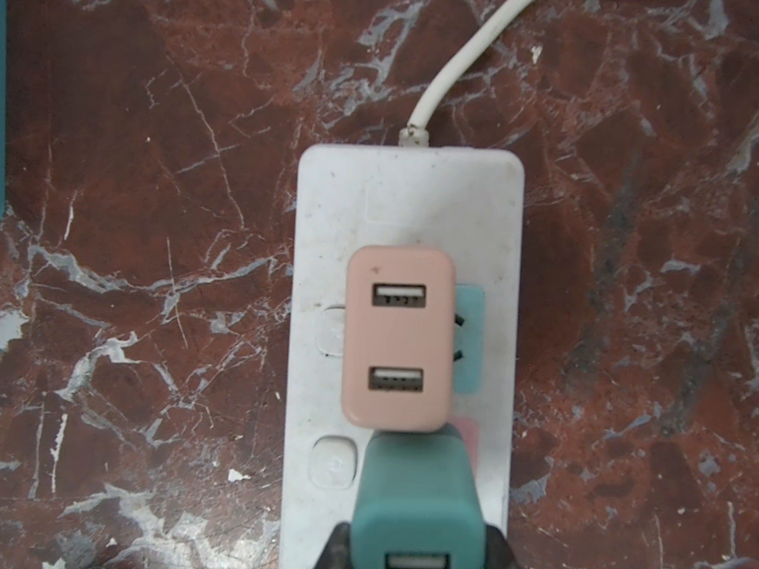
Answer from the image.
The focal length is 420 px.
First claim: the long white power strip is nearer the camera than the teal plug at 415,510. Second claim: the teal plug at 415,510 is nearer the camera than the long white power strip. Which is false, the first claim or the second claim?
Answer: the first claim
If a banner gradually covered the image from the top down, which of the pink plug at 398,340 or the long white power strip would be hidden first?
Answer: the long white power strip
